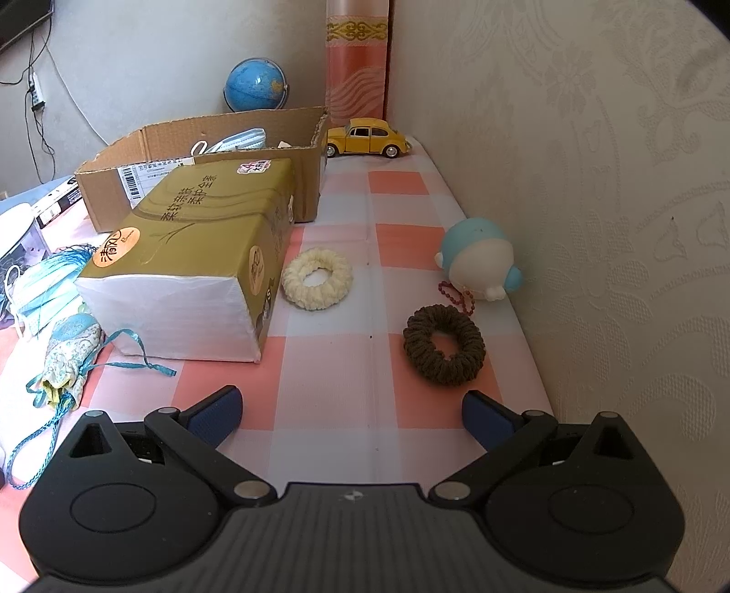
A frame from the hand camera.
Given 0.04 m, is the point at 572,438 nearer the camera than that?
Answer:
no
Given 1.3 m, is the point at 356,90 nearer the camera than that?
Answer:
yes
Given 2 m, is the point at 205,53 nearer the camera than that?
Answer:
yes
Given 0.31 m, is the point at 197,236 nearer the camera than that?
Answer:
yes
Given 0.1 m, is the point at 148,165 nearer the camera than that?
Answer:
no
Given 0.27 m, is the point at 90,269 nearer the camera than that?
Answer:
yes
